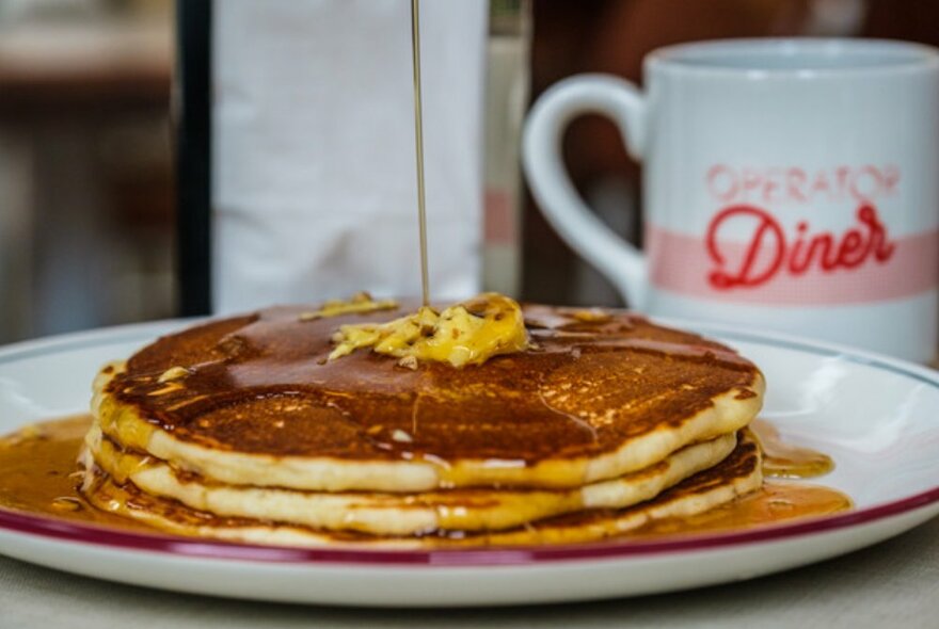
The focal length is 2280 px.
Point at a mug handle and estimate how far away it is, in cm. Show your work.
Location: (562, 188)
Edge pixels: (569, 79), (633, 307)
Size in pixels = sqrt((633 - 569)**2 + (307 - 79)**2) = 237 px
True size ~ 7.3 cm
Depth = focal length * true size / size in pixels = 2280 * 7.3 / 237 = 70.2 cm
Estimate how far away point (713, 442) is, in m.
0.497
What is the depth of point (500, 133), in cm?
87.8
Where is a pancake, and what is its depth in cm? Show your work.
Location: (534, 533)
Edge pixels: (91, 501), (758, 485)
Size in pixels = sqrt((758 - 91)**2 + (501 - 485)**2) = 667 px
True size ~ 13.8 cm
Depth = focal length * true size / size in pixels = 2280 * 13.8 / 667 = 47.2 cm
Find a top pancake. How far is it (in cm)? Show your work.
Location: (426, 407)
Edge pixels: (100, 407), (762, 391)
Size in pixels = sqrt((762 - 100)**2 + (407 - 391)**2) = 662 px
True size ~ 14.1 cm
Depth = focal length * true size / size in pixels = 2280 * 14.1 / 662 = 48.6 cm
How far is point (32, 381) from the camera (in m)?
0.585
